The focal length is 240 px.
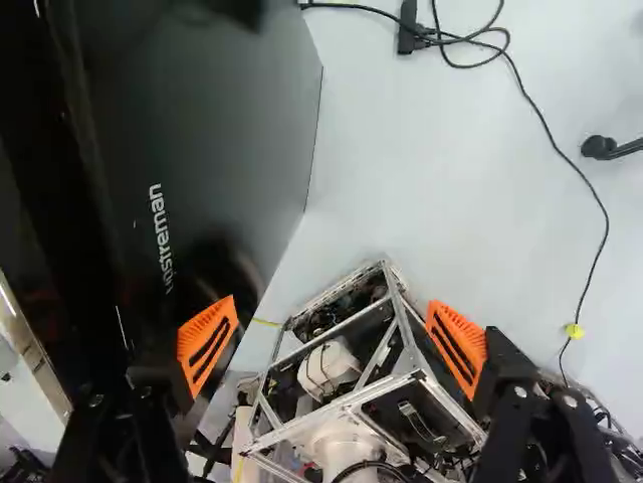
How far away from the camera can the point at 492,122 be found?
2.471 ft

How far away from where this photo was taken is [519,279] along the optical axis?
994 millimetres

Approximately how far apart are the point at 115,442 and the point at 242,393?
1516 mm

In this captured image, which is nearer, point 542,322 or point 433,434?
point 433,434

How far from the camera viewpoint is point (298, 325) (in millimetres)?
1029

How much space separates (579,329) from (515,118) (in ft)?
3.244

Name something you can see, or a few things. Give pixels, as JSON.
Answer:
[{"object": "dark door panel", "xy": [232, 131]}]

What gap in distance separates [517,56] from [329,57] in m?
0.548

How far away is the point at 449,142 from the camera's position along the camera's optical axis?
2.574ft

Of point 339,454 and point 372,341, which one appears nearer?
point 339,454

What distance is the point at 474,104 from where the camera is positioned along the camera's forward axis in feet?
2.412

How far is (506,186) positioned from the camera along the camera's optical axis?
0.838 m

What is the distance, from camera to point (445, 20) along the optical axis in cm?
64.9

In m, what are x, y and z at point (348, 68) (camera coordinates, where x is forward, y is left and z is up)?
(0.709, -0.052, 0.537)

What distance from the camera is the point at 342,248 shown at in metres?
0.962

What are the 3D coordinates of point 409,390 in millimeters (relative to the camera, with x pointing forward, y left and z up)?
(518, -170, -305)

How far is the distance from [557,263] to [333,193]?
3.112 ft
